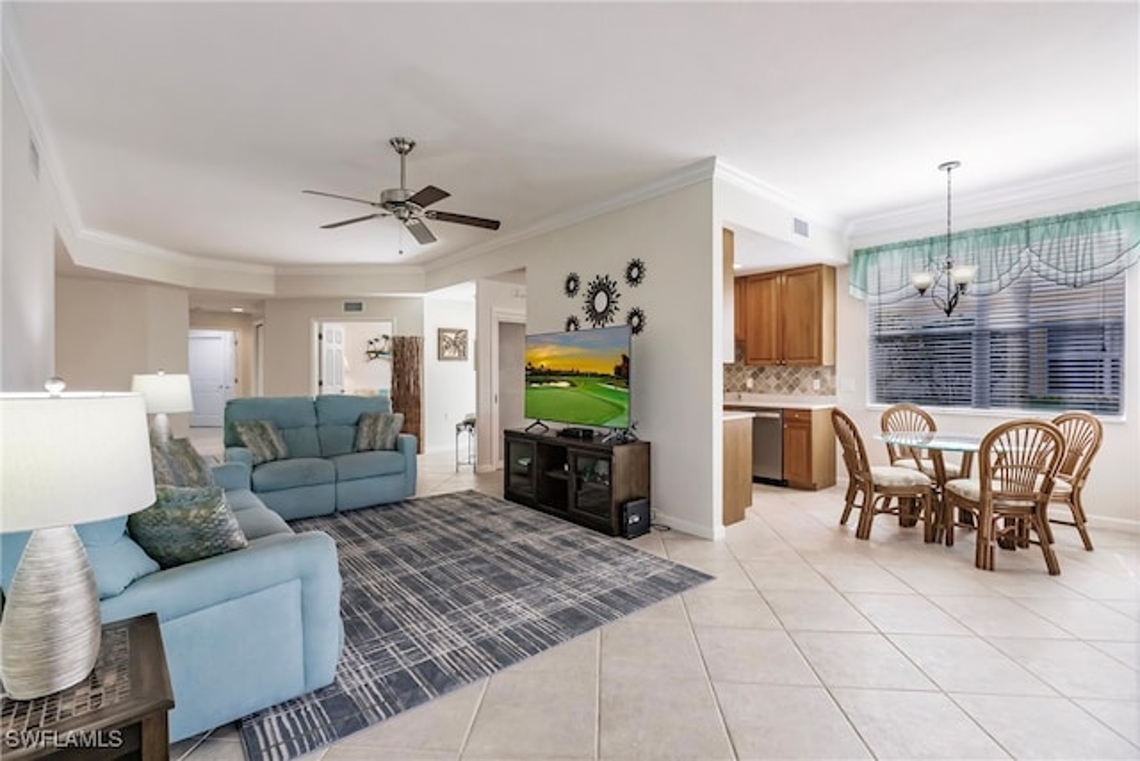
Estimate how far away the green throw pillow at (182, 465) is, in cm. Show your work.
Endpoints: (153, 472), (212, 472)
Physical size: about 34.7 cm
Size in the image = 212 - 153 = 59 px
Focal length: about 530 px
Distance = focal length * physical size / size in the image = 530 * 34.7 / 59 = 311.7 cm
